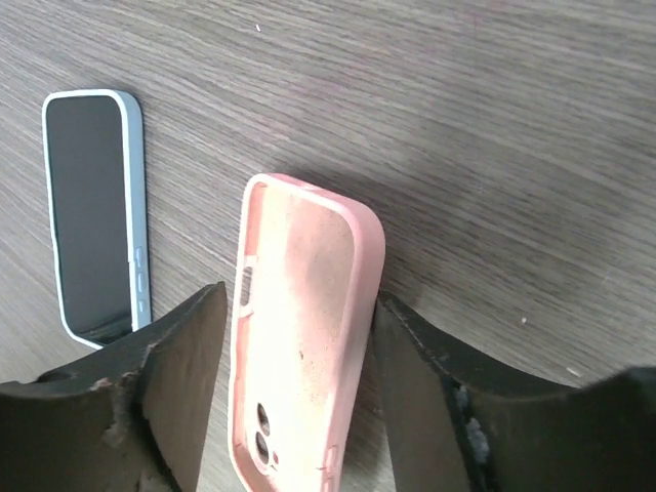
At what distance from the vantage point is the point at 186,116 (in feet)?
0.696

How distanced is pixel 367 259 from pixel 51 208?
21.9 cm

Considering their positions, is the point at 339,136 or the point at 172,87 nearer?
the point at 339,136

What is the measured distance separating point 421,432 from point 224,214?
150 mm

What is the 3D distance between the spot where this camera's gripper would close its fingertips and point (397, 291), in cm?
4.4

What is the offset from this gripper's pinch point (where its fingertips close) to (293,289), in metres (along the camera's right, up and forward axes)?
(-0.003, 0.000, 0.025)

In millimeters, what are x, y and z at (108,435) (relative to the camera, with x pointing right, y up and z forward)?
(-31, -27, 61)

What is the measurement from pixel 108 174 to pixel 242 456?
0.162m

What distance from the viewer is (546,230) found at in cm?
14.4

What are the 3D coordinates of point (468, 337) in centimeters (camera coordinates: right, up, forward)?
(5.1, -3.3, 16.3)

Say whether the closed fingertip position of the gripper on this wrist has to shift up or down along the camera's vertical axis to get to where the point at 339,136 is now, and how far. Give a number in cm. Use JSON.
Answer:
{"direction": "up", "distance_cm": 6.0}

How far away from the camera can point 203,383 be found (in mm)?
117

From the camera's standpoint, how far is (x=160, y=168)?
0.227 meters

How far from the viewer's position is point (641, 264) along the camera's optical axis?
13.4 centimetres

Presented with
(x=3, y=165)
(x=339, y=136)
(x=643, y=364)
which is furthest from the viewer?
(x=3, y=165)

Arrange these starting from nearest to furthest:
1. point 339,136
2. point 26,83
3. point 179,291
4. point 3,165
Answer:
point 339,136, point 179,291, point 26,83, point 3,165

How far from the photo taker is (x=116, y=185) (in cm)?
23.2

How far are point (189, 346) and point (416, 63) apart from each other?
0.120 metres

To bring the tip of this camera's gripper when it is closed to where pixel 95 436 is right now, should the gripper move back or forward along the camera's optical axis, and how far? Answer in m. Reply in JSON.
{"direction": "back", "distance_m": 0.092}

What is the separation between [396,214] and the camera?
0.168 metres

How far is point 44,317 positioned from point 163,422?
29.3cm

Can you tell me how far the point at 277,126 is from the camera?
188mm

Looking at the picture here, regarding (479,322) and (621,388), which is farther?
(479,322)

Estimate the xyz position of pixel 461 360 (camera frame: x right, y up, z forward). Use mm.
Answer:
(26, -22, 87)

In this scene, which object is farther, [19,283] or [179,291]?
[19,283]

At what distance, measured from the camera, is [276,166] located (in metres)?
0.191
